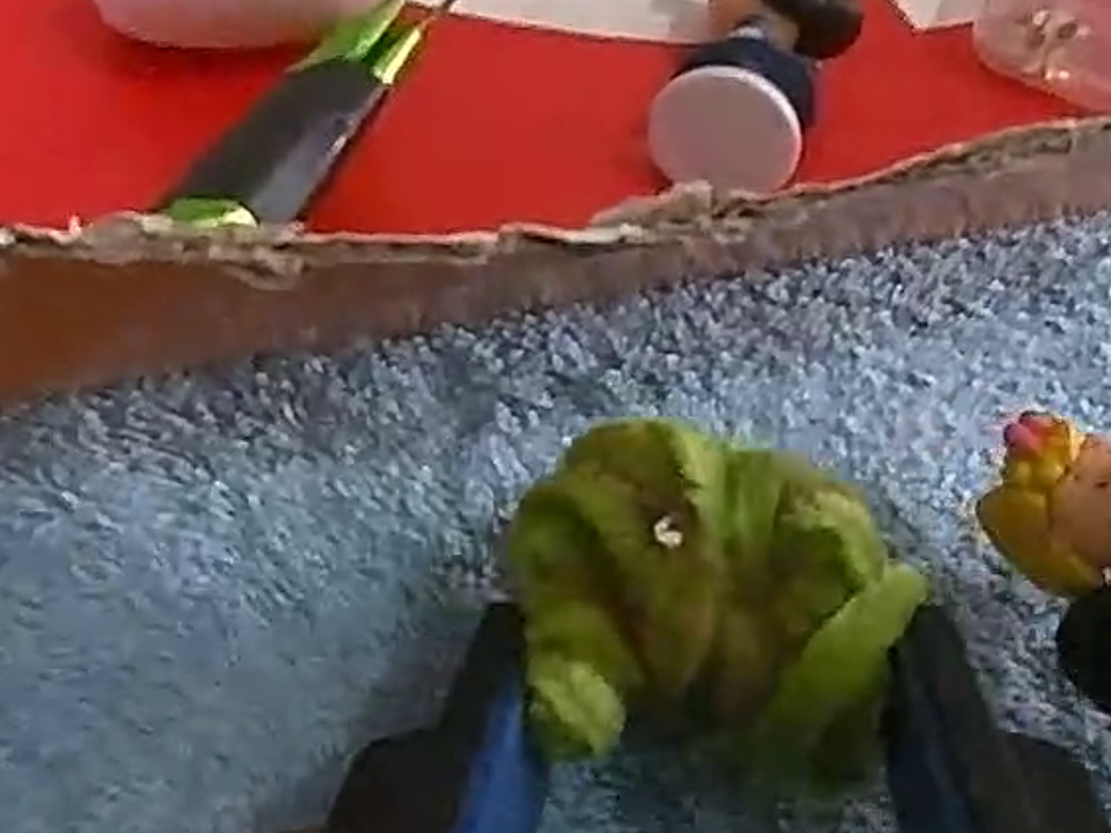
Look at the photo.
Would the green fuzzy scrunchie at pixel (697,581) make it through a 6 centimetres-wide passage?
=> Yep.
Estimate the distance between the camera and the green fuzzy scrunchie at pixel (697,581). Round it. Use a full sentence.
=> The green fuzzy scrunchie at pixel (697,581) has a depth from the camera of 12 centimetres.
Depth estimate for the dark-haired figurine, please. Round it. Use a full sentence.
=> The image puts the dark-haired figurine at a depth of 16 centimetres.
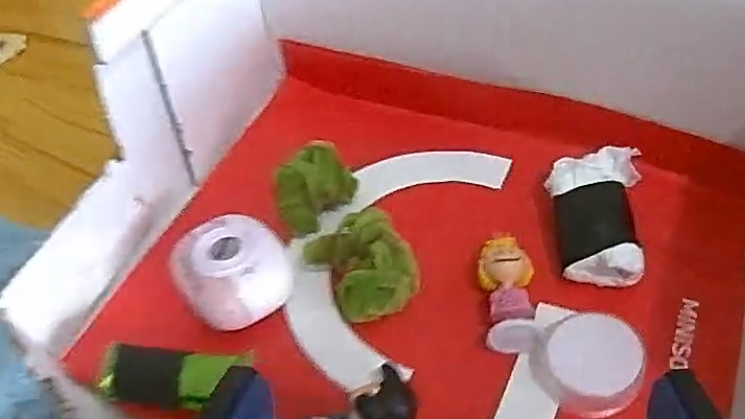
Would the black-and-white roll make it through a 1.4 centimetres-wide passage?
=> Nope.
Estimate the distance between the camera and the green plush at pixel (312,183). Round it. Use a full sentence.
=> The green plush at pixel (312,183) has a depth from the camera of 29 centimetres.
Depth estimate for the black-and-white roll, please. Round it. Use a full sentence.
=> The image puts the black-and-white roll at a depth of 26 centimetres.
